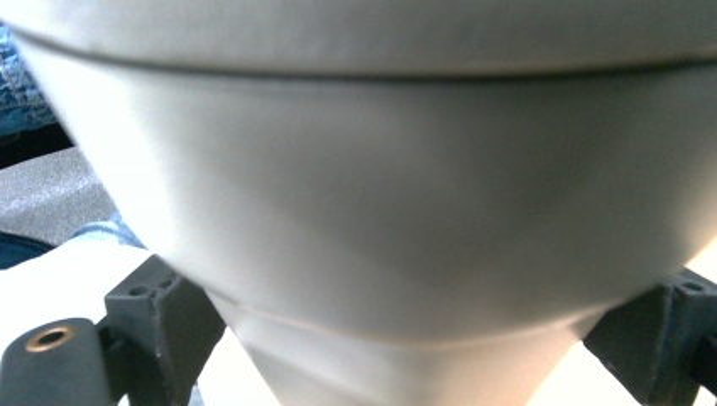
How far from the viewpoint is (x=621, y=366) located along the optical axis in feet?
0.25

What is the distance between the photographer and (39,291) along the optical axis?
0.980 feet

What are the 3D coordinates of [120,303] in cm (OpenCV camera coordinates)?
(-4.2, 1.8, 6.5)

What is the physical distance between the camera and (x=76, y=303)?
0.29m

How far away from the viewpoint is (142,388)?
0.228ft

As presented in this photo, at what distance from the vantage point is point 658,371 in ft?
0.23

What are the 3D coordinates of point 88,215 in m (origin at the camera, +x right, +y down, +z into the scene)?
(-0.897, 0.039, 1.218)

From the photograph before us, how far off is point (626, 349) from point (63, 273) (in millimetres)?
389

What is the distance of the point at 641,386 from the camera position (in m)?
0.07

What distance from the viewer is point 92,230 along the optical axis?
0.35m

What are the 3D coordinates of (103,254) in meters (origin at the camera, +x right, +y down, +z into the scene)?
(-0.225, 0.045, 0.325)

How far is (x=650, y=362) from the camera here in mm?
70

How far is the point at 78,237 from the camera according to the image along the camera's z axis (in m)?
0.35
